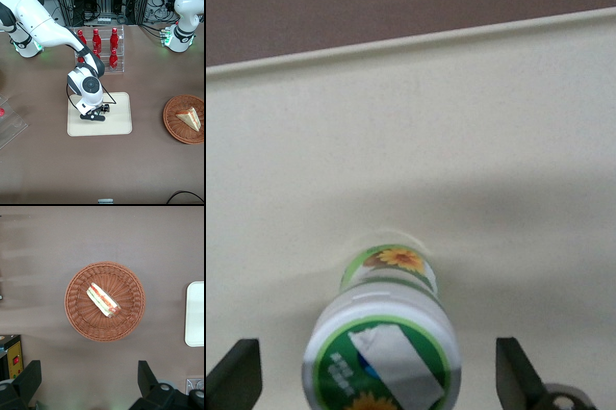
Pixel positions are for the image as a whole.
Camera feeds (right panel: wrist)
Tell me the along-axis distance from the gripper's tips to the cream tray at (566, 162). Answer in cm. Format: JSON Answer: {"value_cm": 6.3}
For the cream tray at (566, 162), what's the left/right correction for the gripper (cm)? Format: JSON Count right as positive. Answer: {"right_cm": 9.3}
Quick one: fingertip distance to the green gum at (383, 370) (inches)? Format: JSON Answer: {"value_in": 1.0}
